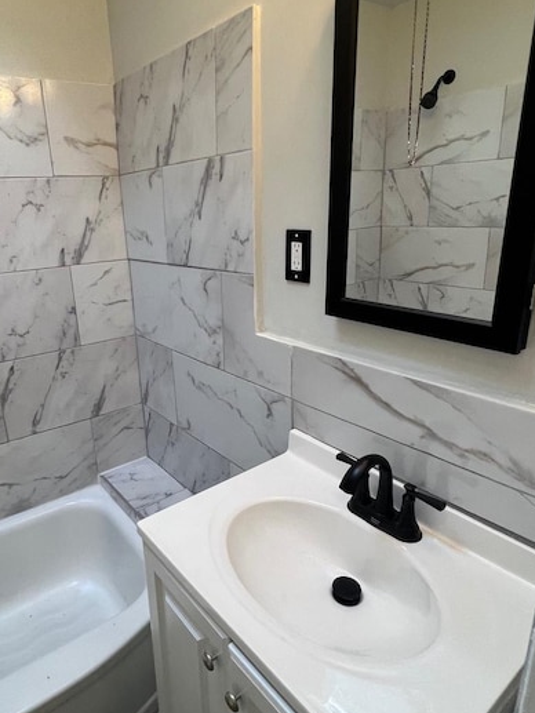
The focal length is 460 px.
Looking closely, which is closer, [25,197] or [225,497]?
[225,497]

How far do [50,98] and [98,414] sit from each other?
3.90 ft

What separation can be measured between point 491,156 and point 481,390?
1.31 feet

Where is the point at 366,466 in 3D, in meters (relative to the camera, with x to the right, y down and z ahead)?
(0.18, 0.22, 0.96)

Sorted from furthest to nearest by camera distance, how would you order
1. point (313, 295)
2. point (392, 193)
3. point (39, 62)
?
point (39, 62), point (313, 295), point (392, 193)

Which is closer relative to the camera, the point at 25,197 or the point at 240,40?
the point at 240,40

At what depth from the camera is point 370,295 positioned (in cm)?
102

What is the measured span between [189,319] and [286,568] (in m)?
0.84

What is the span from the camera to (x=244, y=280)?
1286 millimetres

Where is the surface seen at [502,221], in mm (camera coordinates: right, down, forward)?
(371, -221, 817)

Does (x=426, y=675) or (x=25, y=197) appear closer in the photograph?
(x=426, y=675)

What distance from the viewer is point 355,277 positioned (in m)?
1.04

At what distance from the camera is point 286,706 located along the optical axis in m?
0.66

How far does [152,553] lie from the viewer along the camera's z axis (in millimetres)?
917

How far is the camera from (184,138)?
1344 millimetres

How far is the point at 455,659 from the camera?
0.72 meters

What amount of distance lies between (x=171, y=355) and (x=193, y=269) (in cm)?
37

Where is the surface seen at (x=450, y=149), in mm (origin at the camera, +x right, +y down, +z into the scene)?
(312, -367, 873)

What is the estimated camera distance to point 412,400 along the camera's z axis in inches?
38.7

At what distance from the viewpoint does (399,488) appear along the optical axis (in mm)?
1030

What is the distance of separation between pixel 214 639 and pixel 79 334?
1273 mm

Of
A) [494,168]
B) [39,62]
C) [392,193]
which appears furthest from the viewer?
[39,62]

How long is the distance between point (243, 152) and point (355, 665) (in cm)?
110
